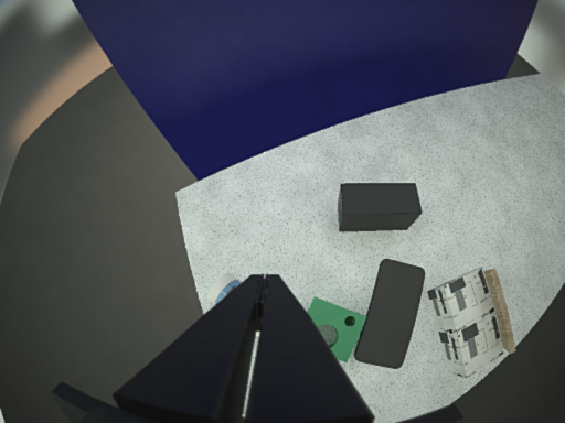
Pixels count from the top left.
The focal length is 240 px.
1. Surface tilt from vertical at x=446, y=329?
About 0 deg
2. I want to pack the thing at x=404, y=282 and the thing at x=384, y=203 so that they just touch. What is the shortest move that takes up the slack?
About 5 cm
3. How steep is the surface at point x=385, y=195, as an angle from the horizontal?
About 0 deg
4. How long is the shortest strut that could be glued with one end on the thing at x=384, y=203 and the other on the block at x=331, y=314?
About 11 cm
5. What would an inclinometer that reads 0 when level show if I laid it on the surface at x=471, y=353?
About 0 deg
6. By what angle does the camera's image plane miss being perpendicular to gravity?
About 26 deg
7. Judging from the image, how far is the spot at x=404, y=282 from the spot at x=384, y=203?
About 12 cm
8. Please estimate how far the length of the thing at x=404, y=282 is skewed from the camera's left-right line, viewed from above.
About 70 deg
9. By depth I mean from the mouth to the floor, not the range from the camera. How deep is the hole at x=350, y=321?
About 3 cm
